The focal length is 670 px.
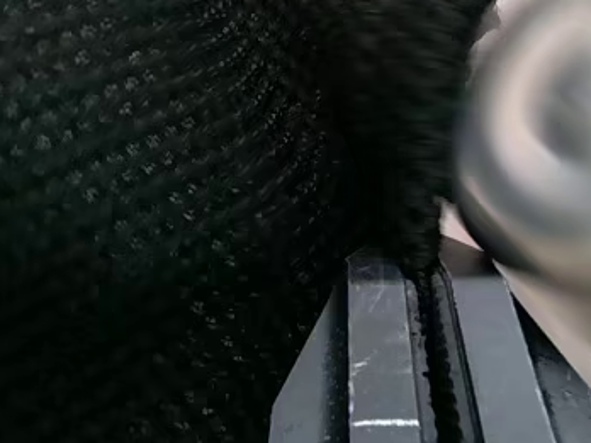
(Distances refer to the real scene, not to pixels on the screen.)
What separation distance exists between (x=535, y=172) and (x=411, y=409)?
0.033 metres

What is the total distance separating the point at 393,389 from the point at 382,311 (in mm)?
10

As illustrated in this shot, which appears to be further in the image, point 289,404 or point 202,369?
point 202,369

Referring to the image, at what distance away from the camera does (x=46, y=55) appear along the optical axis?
3.23 inches

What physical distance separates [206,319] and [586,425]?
0.048 m

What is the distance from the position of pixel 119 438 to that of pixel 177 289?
19mm

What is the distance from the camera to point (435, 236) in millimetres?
79

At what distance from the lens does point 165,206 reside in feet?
0.281

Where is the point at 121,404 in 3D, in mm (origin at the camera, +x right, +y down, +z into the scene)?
(-21, 23, 85)

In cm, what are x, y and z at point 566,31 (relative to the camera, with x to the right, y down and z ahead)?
(3.3, -2.3, 7.9)

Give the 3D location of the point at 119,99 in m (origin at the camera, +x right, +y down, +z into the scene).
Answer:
(-0.022, -0.015, 0.086)

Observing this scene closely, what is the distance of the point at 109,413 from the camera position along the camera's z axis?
0.084 m

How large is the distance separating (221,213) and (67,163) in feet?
0.065

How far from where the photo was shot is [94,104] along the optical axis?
0.084 metres

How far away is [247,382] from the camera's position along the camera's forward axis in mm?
91

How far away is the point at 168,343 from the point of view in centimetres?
8.7

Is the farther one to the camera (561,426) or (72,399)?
(72,399)

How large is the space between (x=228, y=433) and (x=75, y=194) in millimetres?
37

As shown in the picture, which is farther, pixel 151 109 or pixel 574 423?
pixel 151 109

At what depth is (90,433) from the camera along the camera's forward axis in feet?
0.273

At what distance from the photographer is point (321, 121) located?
0.319 ft
